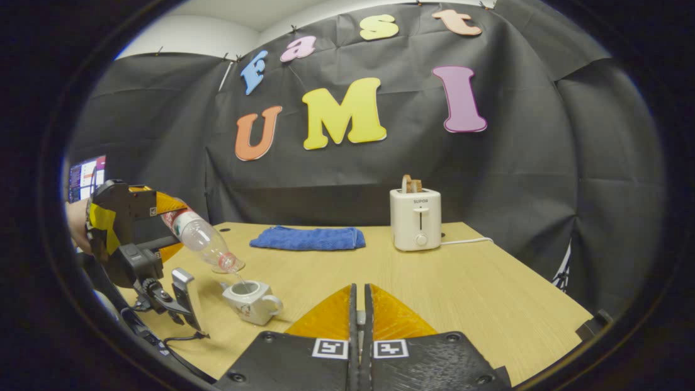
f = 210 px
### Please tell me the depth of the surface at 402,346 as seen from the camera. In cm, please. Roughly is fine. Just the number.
6

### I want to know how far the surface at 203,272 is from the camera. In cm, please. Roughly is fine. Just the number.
36

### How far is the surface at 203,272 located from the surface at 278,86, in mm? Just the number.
1028

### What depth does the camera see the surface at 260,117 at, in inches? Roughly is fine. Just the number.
37

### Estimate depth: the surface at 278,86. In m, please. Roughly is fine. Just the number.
0.90

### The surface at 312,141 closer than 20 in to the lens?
No

